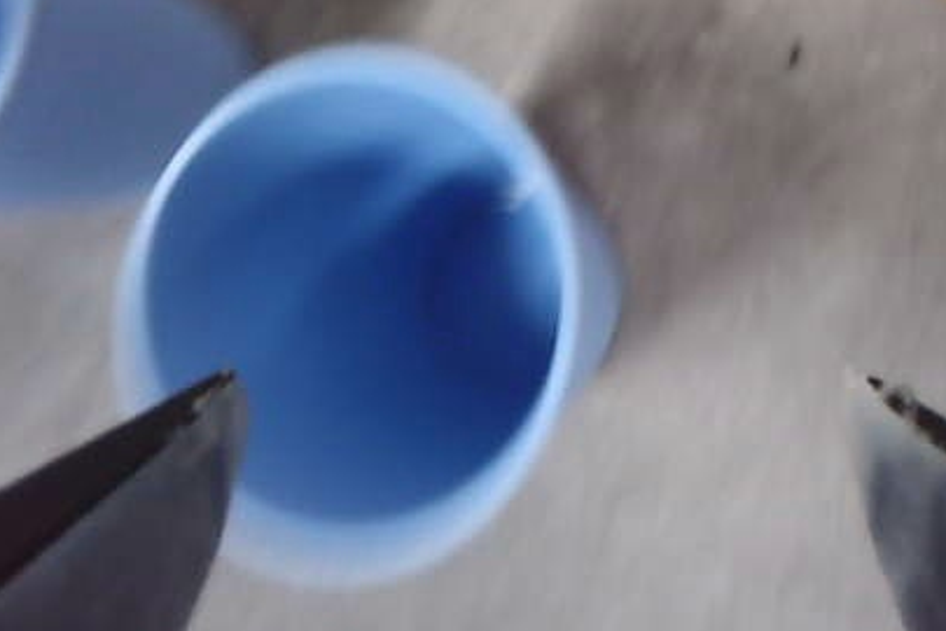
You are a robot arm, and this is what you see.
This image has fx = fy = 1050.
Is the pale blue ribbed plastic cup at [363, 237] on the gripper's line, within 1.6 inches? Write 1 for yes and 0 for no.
0
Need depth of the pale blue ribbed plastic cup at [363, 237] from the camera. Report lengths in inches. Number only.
10.1
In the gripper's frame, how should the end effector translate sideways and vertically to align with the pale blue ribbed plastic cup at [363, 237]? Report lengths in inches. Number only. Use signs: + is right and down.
(-1.9, 1.1)
